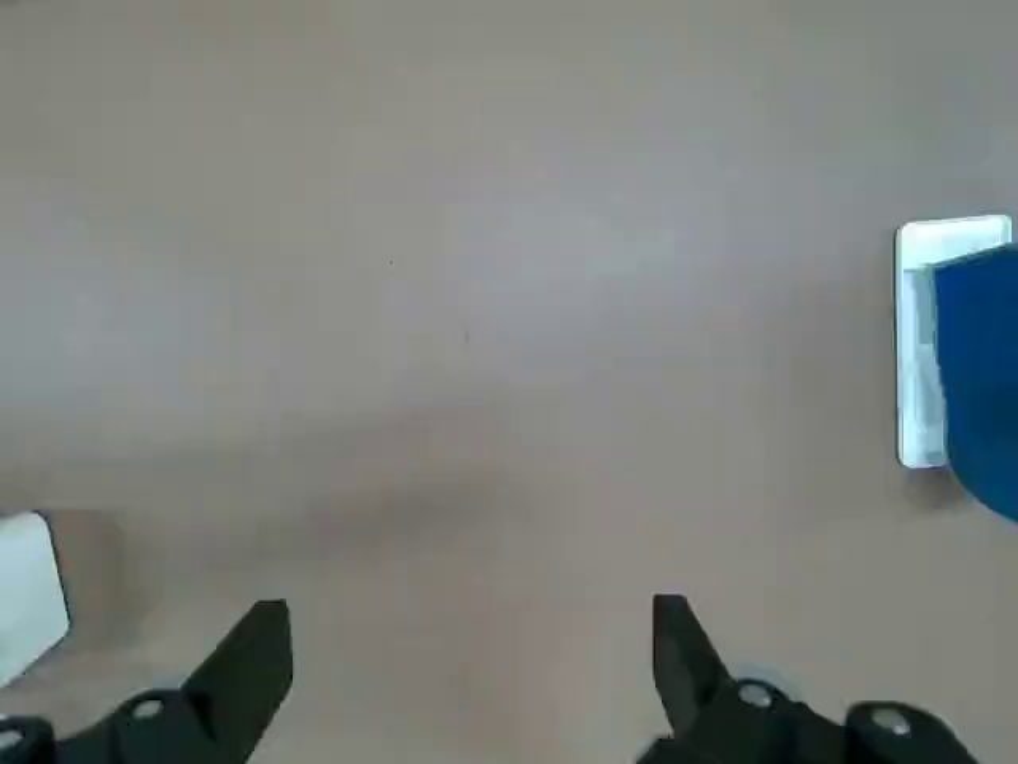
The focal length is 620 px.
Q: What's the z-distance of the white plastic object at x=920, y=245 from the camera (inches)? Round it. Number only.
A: 23
